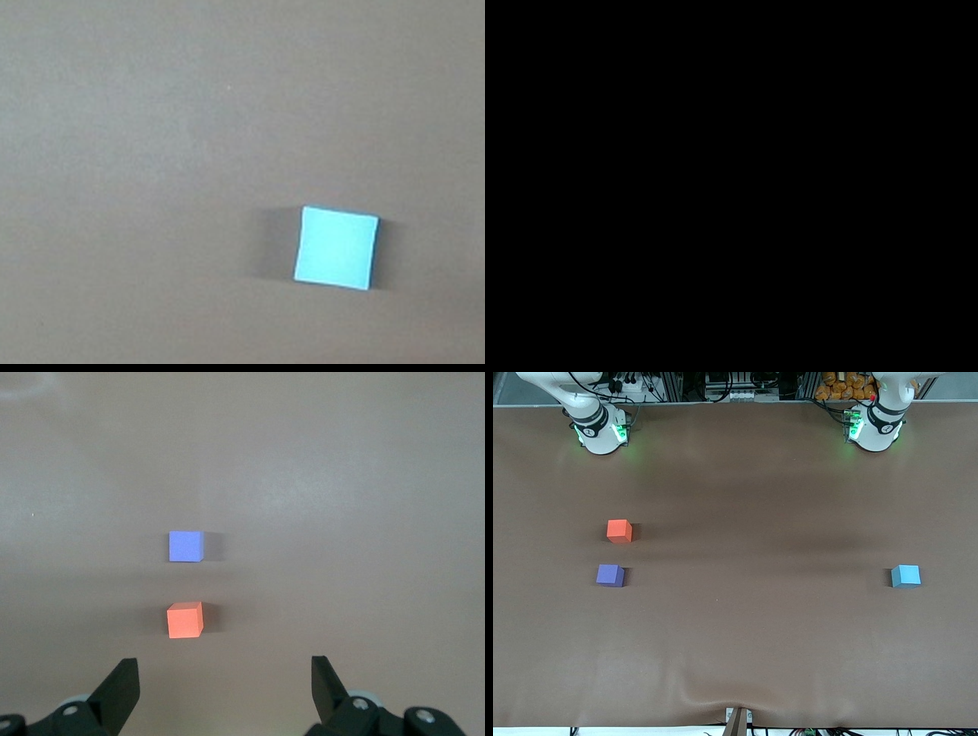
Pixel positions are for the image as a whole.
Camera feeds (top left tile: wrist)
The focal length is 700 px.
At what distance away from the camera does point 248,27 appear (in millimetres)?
630

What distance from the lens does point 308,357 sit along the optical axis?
620mm

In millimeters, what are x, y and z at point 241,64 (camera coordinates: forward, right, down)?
(630, 1, -100)

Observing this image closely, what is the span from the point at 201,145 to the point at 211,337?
172 millimetres

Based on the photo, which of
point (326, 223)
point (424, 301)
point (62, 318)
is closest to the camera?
point (326, 223)

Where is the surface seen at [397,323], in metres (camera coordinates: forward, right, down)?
(0.611, 0.139, 0.126)

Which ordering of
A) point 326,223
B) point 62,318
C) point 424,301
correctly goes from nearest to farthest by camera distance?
point 326,223
point 424,301
point 62,318

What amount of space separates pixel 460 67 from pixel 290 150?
0.16m

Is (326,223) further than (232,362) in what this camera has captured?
No

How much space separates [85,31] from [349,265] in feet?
1.01

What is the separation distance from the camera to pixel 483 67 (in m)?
0.60

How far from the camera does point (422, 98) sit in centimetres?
61.1

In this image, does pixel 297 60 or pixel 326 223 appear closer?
pixel 326 223

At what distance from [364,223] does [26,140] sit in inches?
12.21

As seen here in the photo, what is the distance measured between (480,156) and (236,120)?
0.709ft

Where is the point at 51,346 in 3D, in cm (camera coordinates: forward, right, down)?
(64.8, -17.4, 15.2)

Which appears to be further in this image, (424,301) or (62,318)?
(62,318)

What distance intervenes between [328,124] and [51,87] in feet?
0.80

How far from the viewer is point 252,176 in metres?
0.63

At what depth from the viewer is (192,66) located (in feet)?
2.08

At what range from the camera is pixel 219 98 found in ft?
2.07

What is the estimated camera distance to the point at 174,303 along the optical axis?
0.64 meters

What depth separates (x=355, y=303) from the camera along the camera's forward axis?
0.62 metres
